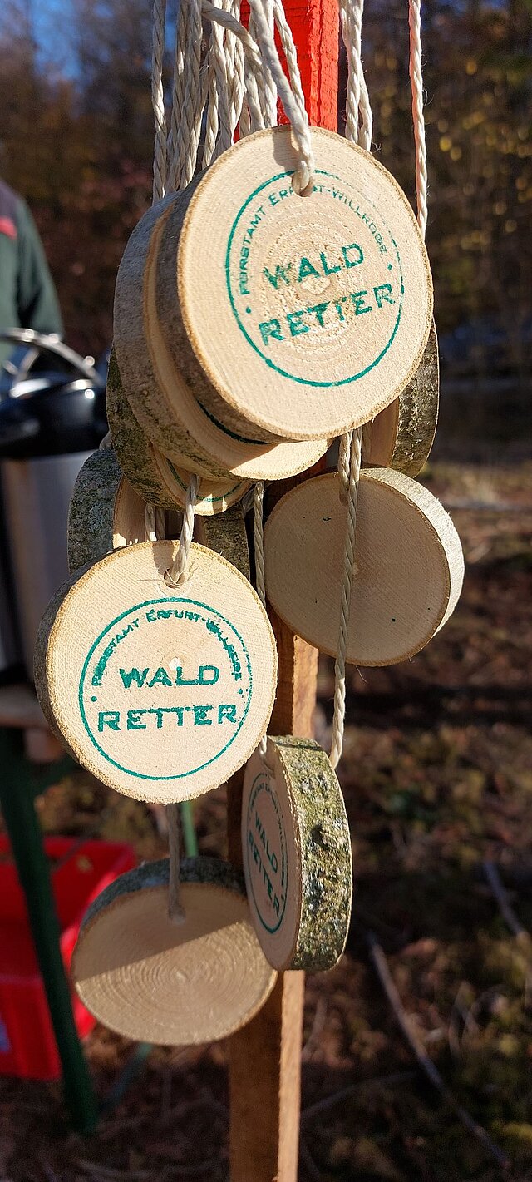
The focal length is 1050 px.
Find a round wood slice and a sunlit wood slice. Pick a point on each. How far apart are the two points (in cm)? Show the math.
Round wood slice: at (290, 291), depth ≈ 22.0 cm
Sunlit wood slice: at (169, 384), depth ≈ 22.5 cm
Difference in the image plane ≈ 3.2 cm
Depth difference = 22.5 - 22.0 = 0.5 cm
Distance = sqrt(difference in the image plane^2 + depth difference^2) = sqrt(3.2^2 + 0.5^2) = 3.2 cm
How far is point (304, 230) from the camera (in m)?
0.220
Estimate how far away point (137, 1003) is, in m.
0.300
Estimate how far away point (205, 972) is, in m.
0.299
